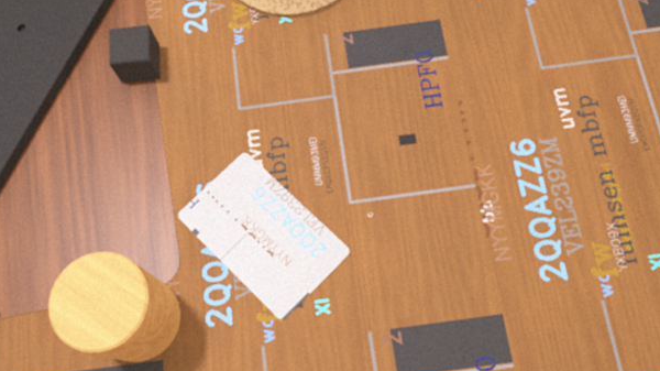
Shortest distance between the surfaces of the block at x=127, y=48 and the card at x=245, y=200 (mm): 71
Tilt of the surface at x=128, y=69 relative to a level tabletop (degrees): 90
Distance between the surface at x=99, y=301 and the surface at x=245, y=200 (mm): 106
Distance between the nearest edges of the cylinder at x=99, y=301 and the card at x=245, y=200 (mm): 30
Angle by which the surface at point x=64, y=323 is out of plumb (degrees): 90
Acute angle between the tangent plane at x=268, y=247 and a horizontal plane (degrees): 0
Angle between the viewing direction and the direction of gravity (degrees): 19
